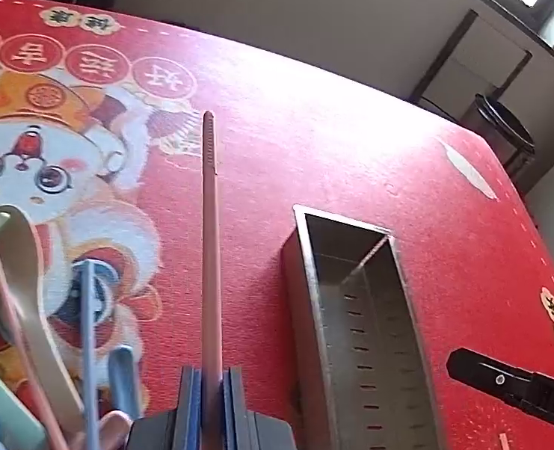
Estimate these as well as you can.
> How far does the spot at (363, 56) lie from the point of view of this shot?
144.7 centimetres
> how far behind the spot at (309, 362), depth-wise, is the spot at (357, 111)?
32.7 centimetres
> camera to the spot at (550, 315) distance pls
52.9 centimetres
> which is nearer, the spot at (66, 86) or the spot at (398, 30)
the spot at (66, 86)
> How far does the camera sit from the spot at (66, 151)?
33.9 centimetres
